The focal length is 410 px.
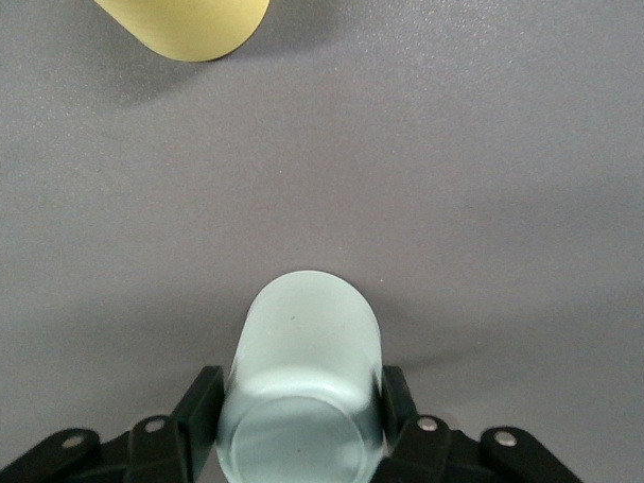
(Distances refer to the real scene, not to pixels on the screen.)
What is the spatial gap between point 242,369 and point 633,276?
0.20 metres

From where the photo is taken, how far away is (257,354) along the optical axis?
0.14 m

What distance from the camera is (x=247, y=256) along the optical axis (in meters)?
0.21

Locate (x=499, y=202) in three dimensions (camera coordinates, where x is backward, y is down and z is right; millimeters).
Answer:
(-202, -19, 87)

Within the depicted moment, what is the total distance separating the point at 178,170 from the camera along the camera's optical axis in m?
0.20

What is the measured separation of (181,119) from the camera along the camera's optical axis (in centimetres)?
19.6

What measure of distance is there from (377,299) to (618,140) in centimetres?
13.9

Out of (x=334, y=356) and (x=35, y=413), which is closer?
(x=334, y=356)

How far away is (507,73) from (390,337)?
0.14 meters

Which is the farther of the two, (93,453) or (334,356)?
(334,356)

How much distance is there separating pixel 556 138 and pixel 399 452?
169mm

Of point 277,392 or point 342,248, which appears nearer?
point 277,392

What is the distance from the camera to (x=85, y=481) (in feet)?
0.33

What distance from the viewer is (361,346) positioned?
0.511ft

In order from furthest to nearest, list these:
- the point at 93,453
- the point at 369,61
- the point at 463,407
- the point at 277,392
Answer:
the point at 463,407
the point at 369,61
the point at 277,392
the point at 93,453

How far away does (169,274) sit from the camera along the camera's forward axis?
20.9 centimetres

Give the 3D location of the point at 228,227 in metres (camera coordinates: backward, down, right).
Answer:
(-0.204, -0.007, -0.047)

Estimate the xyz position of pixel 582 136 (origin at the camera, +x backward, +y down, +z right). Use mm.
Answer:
(-196, -50, 125)

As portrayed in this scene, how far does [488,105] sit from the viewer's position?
0.636 ft

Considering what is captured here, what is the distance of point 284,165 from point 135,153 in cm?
7.3

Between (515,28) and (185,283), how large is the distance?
7.86 inches

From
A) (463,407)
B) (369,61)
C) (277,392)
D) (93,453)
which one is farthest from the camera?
(463,407)

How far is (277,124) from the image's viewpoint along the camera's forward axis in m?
0.20
